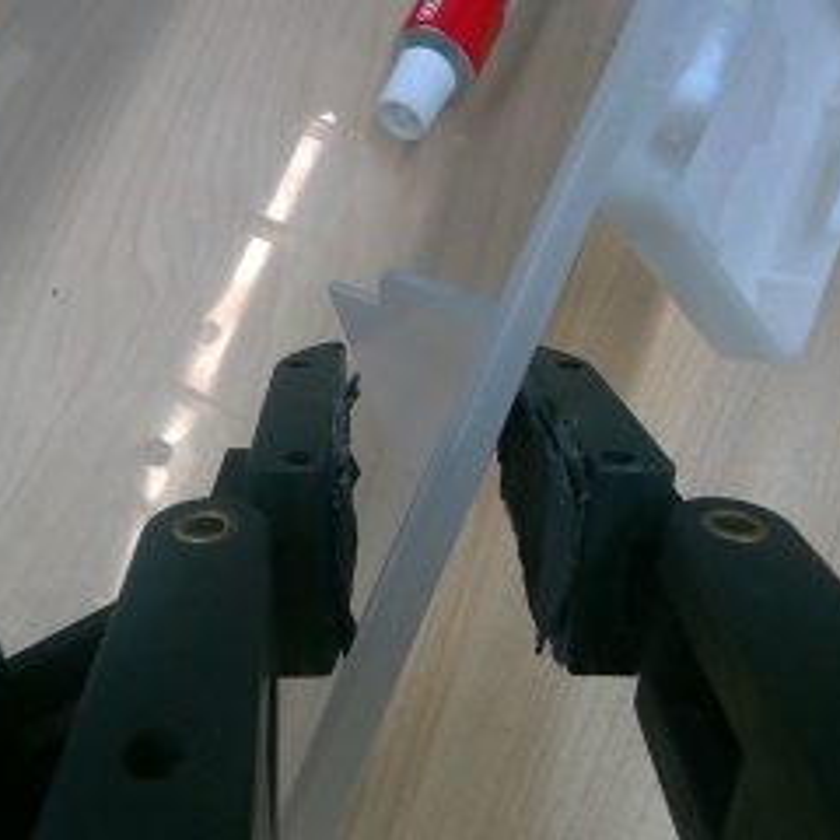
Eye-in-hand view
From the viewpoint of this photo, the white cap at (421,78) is 17.5 centimetres away.
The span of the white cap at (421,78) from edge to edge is 1.4 centimetres.
